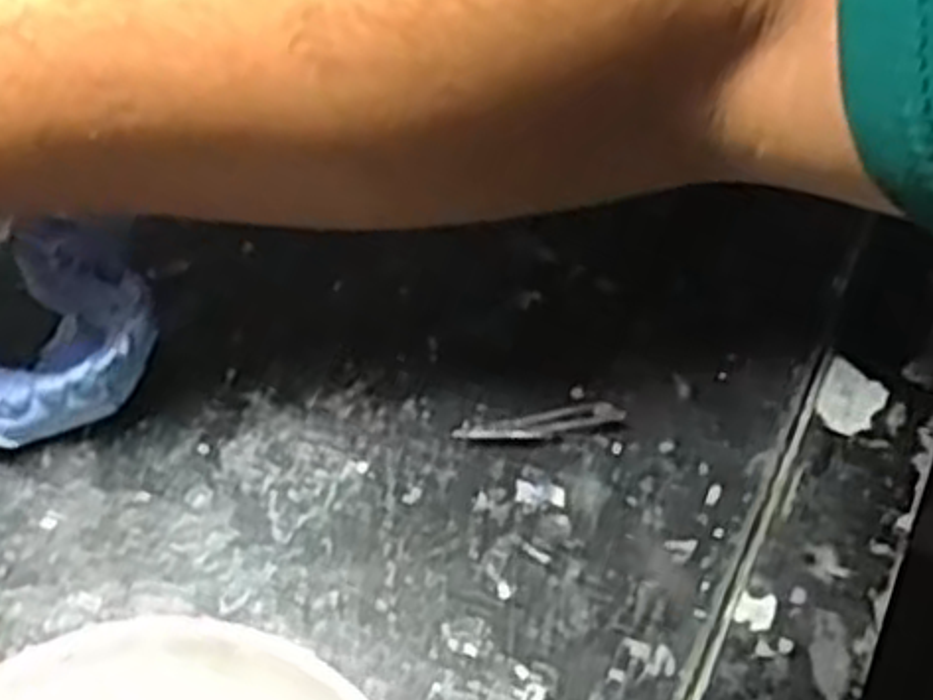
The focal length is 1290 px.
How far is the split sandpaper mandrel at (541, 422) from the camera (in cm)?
31.5
